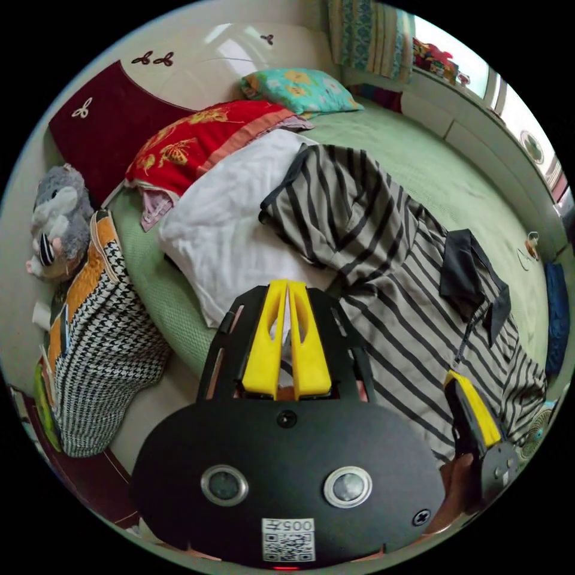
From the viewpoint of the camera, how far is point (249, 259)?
0.29 m

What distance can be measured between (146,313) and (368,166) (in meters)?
0.87

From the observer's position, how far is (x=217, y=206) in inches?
11.44

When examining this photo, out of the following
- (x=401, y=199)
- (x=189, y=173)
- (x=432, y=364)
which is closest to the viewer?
(x=432, y=364)

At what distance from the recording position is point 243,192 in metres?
0.29

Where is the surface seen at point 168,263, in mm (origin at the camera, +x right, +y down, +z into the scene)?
(-317, -74, 366)

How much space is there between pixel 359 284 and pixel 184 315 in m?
0.38

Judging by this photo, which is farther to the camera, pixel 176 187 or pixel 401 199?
pixel 176 187

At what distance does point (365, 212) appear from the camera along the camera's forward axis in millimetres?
320

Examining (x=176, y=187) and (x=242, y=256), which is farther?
(x=176, y=187)

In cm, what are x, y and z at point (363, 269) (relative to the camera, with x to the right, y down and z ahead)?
(13.1, -4.1, 28.2)

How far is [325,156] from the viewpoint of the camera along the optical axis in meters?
0.31

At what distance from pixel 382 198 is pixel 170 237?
1.508 ft

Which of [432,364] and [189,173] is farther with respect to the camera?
[189,173]

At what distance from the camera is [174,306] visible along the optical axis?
0.35 metres

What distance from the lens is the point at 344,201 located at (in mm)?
295

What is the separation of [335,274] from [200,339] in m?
0.31

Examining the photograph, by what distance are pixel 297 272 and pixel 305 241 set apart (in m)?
0.06

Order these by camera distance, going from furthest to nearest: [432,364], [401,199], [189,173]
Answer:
[189,173]
[401,199]
[432,364]

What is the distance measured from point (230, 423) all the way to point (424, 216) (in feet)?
1.81

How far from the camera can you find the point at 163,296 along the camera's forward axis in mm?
357

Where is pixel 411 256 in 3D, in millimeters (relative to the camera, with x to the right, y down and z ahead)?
(268, -79, 310)

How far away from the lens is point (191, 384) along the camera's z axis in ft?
2.76
